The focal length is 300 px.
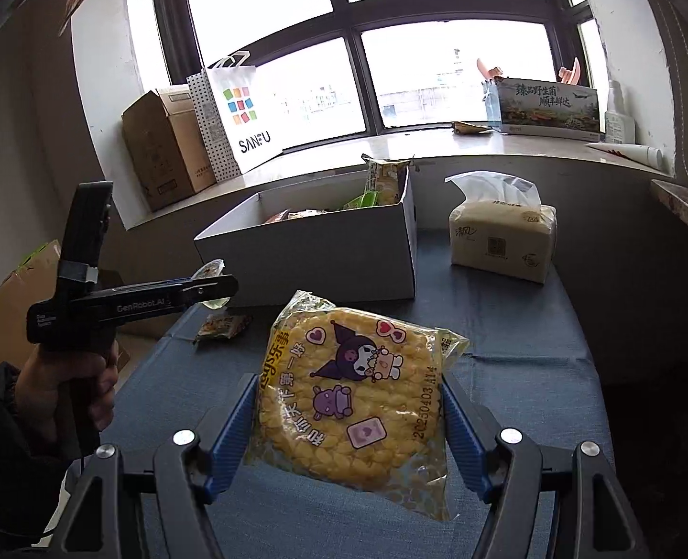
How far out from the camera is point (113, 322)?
0.143 meters

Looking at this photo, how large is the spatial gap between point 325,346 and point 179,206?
793 mm

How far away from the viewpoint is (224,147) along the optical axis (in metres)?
0.815

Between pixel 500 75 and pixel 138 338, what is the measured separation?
1535 millimetres

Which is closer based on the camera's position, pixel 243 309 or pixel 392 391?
pixel 392 391

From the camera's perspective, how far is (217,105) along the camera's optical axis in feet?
2.414

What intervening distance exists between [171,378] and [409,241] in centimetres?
33.8

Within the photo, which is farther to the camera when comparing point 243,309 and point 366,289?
point 243,309

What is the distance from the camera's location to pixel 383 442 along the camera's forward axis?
8.8 cm

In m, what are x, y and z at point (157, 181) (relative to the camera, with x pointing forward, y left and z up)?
(0.804, 0.624, 0.341)

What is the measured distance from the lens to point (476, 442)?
6.5 cm

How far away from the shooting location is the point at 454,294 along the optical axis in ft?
1.100

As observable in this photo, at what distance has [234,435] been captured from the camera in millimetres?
76

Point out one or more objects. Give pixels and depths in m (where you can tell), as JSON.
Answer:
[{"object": "printed carton", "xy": [549, 109], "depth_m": 0.515}, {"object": "paper bag", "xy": [241, 114], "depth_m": 0.848}, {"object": "cup", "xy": [208, 270]}, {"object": "round yellow corn cracker packet", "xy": [351, 424], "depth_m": 0.093}, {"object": "cardboard box", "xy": [164, 147], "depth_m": 0.728}]

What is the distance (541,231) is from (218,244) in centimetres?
40.1

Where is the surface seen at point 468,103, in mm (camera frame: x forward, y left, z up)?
(810, -421, 611)

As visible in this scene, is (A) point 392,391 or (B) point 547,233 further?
(B) point 547,233

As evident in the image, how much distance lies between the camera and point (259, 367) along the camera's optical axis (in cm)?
30.5
